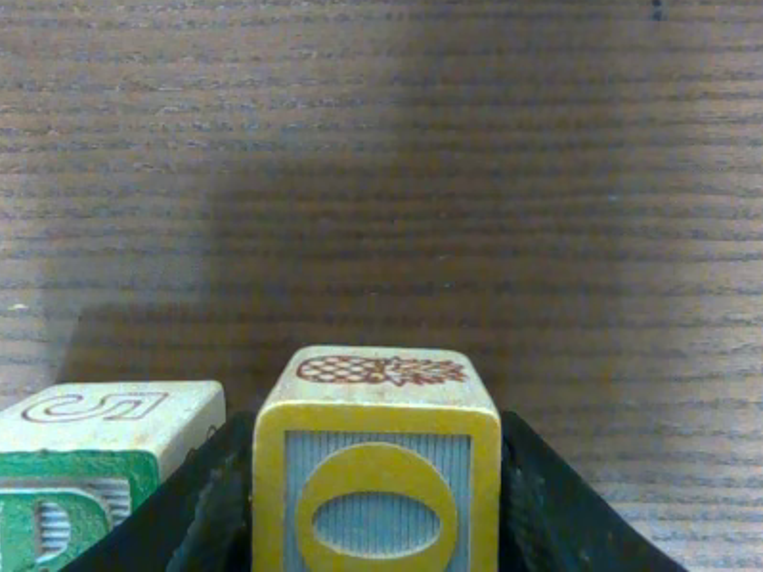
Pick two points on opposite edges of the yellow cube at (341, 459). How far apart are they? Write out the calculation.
True span ≈ 2.9 cm
Opposite edges: (255, 459), (498, 459)
Span in pixels = 498 - 255 = 243 px
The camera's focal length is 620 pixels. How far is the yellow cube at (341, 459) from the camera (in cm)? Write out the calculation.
Depth = focal length * true span / span in pixels = 620 * 2.9 / 243 = 7.4 cm
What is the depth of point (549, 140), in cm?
10.2
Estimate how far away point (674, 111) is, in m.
0.101
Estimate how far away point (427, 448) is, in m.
0.073
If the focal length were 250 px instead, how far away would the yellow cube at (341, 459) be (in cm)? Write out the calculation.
Depth = focal length * true span / span in pixels = 250 * 2.9 / 243 = 3.0 cm
